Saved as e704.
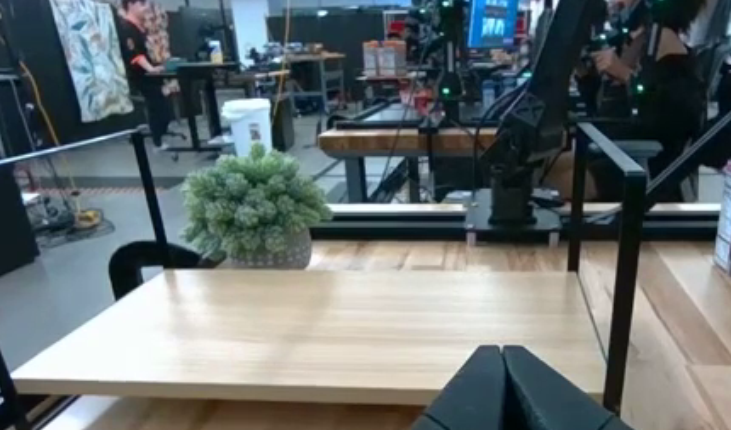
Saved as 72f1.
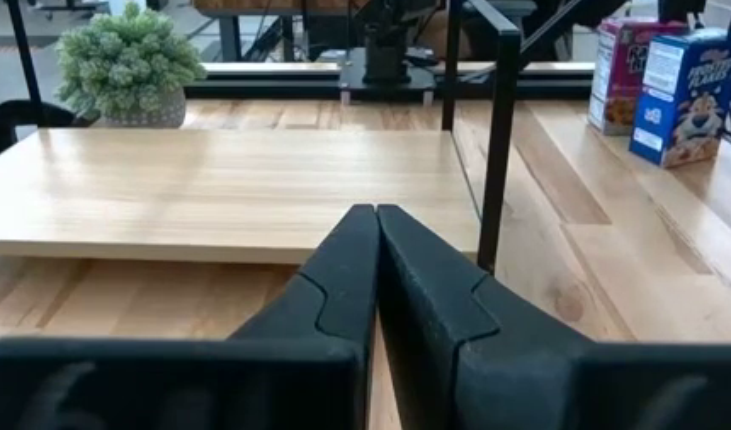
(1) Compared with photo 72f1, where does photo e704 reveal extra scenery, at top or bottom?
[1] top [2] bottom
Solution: 1
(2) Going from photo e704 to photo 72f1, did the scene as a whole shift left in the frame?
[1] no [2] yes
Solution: 2
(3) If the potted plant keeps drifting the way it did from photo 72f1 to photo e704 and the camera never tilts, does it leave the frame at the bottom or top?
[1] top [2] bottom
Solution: 2
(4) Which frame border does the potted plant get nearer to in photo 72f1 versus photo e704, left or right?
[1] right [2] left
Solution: 2
